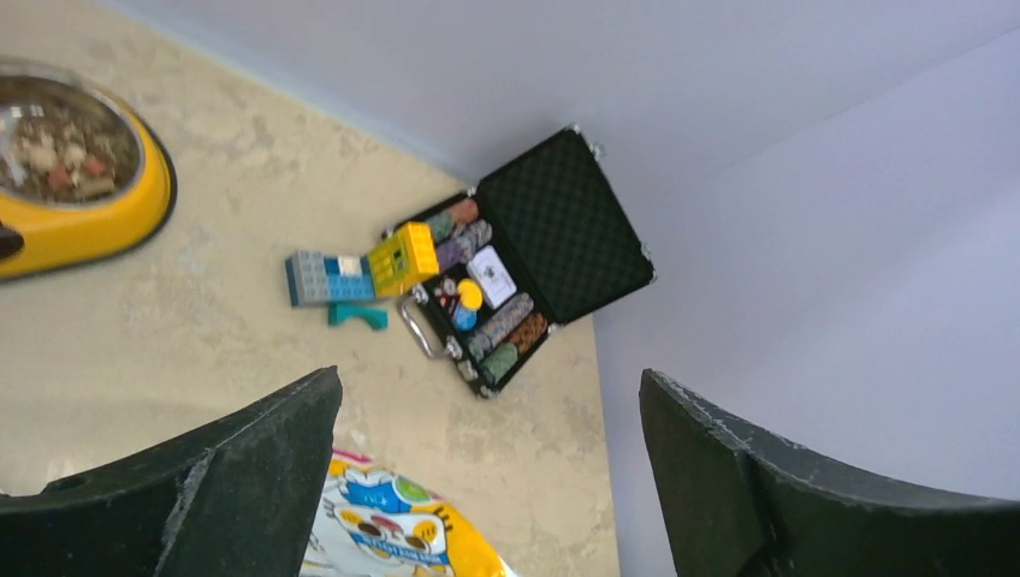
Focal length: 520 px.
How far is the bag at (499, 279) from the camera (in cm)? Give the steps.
Real size ≈ 39.7 cm
Edges: (410, 330), (622, 209)
Size in pixels = sqrt((622 - 410)^2 + (330 - 209)^2) = 244 px
Depth = focal length * real size / size in pixels = 520 * 39.7 / 244 = 84.6 cm
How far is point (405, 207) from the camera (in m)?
0.83
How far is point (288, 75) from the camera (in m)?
0.72
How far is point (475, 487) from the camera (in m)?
0.76
